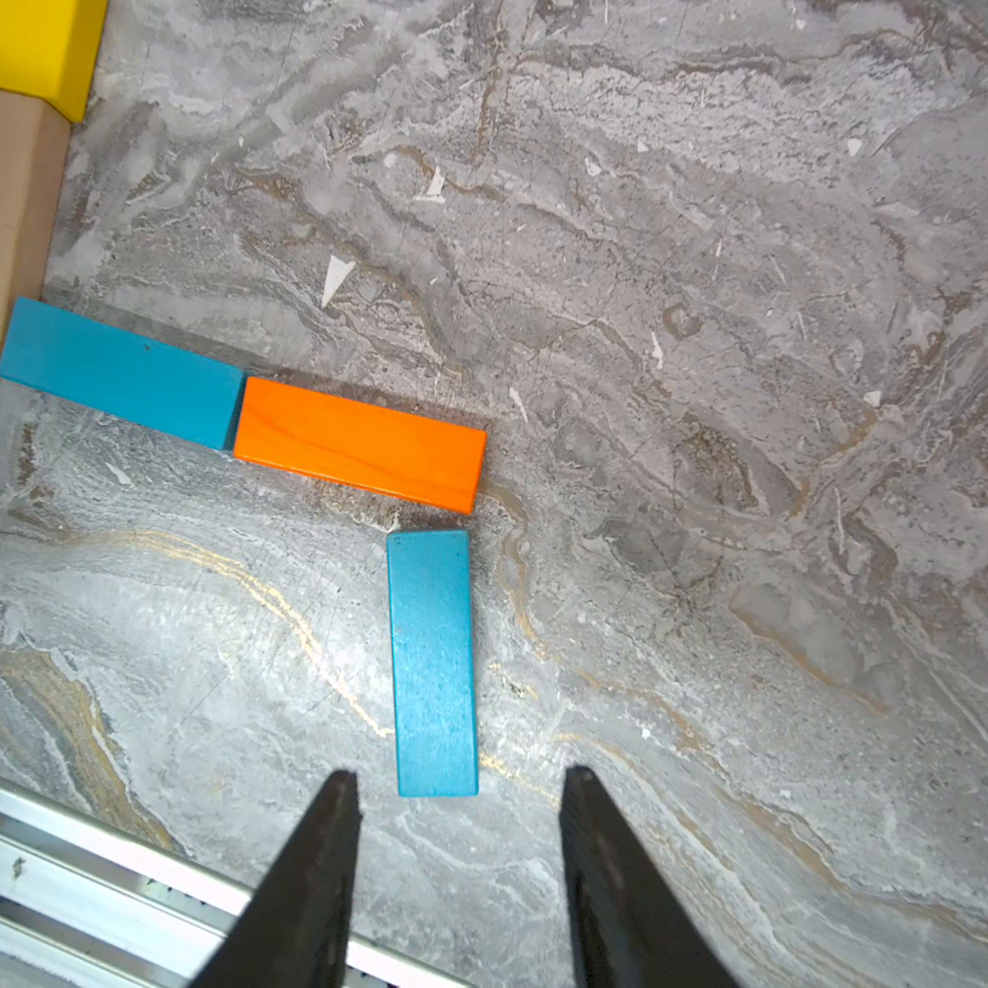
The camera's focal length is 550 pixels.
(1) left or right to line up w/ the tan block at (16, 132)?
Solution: left
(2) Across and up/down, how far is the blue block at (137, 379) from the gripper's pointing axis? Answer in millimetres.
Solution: left 127 millimetres / up 28 millimetres
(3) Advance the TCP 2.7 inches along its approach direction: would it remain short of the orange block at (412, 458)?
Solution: yes
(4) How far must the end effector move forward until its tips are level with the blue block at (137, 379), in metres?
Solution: about 0.142 metres
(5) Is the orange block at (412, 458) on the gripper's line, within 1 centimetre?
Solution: no
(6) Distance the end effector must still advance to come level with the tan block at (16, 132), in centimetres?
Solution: about 17.9 centimetres
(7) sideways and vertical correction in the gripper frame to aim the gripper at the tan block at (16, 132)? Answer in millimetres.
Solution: left 172 millimetres / up 107 millimetres
